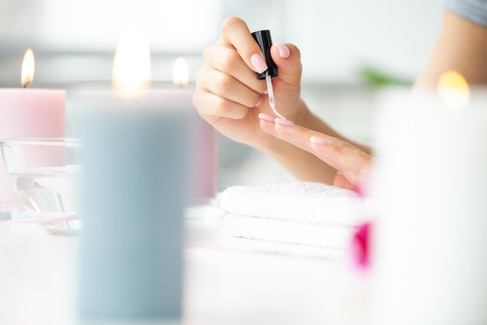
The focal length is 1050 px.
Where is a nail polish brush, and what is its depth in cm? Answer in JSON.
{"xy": [271, 65], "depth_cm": 102.5}
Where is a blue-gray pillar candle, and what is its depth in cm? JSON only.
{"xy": [133, 213], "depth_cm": 60.5}
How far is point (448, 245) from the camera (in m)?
0.535
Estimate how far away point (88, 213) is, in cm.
60.8
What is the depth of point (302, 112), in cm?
126.1
